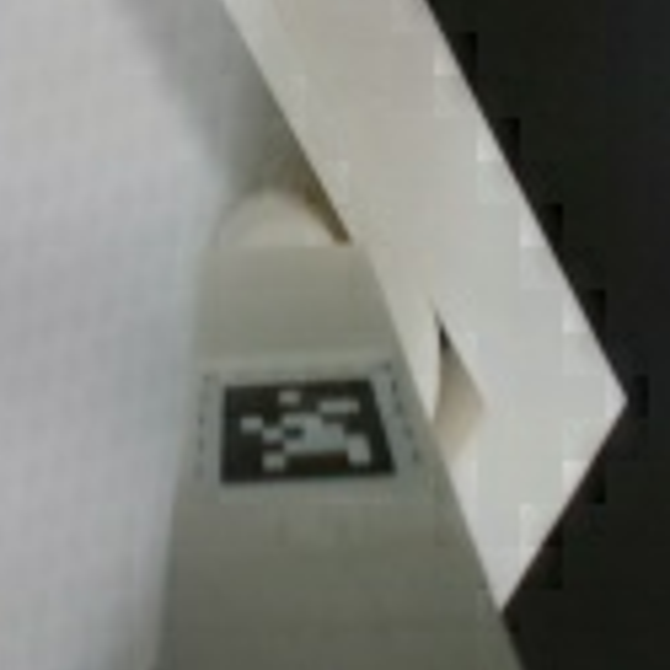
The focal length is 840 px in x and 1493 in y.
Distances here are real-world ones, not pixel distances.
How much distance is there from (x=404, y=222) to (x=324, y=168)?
1.7cm

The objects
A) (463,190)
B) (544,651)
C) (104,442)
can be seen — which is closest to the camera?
(463,190)

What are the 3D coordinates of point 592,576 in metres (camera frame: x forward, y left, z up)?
(0.209, -0.061, -0.032)

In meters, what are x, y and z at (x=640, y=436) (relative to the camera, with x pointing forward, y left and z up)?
(0.205, -0.071, -0.013)

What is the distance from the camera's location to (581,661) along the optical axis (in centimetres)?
21.1

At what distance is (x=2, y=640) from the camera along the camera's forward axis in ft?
0.62

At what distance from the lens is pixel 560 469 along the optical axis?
0.17m

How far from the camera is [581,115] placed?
0.19 m

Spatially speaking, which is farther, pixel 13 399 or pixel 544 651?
pixel 544 651

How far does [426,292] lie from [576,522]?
0.06 meters

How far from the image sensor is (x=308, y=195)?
0.604 feet

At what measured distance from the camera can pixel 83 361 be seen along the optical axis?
18.4 cm

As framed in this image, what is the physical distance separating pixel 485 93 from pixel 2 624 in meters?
0.13

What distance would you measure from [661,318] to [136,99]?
123 mm

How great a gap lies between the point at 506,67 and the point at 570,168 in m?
0.02

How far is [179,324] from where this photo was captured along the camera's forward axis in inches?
7.32

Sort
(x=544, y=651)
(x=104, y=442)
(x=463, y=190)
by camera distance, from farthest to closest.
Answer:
(x=544, y=651), (x=104, y=442), (x=463, y=190)

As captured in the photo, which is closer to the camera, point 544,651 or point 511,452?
point 511,452

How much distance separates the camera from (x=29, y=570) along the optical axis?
18.8 cm

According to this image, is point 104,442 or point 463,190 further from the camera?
point 104,442

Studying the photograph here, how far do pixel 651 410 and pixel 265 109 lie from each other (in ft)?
0.32

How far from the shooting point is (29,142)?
17.6 centimetres

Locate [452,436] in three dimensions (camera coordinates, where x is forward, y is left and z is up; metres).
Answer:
(0.174, -0.024, -0.012)
